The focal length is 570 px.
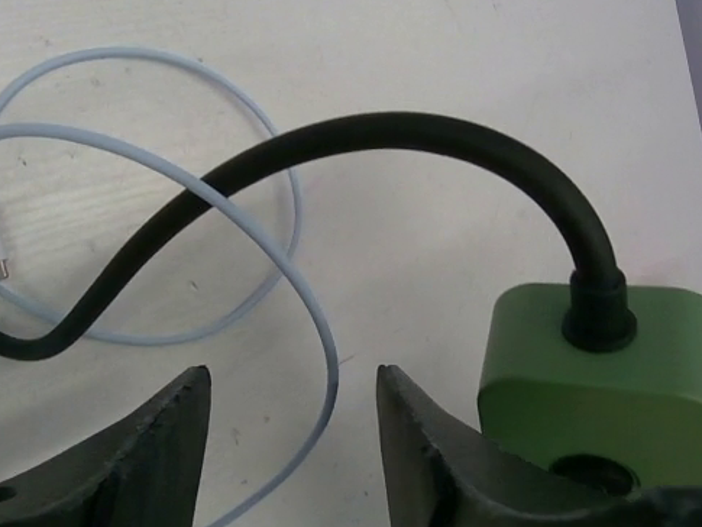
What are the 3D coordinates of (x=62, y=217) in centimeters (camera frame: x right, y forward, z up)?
(-10.4, 19.8, 1.6)

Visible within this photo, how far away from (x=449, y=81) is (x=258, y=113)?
123 millimetres

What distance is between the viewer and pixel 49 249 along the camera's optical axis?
195mm

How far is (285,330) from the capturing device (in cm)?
24.9

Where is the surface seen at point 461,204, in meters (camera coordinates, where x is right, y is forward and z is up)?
(0.060, 0.315, 0.032)

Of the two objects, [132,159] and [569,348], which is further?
[132,159]

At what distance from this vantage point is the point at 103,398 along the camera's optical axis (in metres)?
0.203

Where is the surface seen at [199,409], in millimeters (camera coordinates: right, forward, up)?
(-36, 129, -34)

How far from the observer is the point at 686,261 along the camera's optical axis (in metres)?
0.462

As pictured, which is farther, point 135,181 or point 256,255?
point 256,255

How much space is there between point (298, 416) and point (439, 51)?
20.6 centimetres

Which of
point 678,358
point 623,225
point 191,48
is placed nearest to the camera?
point 678,358

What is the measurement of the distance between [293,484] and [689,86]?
17.83 inches

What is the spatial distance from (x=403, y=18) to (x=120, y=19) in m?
0.146

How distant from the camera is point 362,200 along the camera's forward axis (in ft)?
0.907

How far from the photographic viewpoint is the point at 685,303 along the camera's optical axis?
11.3 centimetres

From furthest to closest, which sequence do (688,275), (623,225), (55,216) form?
(688,275) > (623,225) > (55,216)

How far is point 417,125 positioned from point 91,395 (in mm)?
163

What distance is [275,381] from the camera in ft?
0.802

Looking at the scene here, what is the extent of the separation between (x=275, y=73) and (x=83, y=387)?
15.4cm

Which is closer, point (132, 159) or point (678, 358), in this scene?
point (678, 358)

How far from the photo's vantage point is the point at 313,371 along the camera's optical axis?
25.6 centimetres

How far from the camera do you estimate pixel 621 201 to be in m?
0.410
